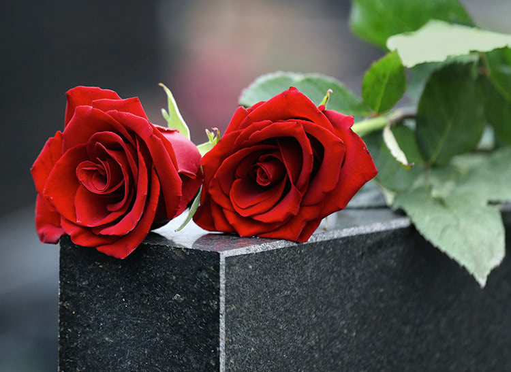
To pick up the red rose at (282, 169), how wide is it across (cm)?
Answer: That'd be about 7.5 cm.
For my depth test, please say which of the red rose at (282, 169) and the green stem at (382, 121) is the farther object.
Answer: The green stem is the more distant one.
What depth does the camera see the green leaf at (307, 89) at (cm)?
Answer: It's roughly 40.0 cm from the lens.
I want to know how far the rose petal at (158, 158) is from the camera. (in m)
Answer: The camera is 0.298 m from the rose petal at (158, 158).
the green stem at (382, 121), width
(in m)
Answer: Around 0.006 m across.
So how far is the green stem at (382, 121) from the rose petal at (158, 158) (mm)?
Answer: I'd say 159 mm.
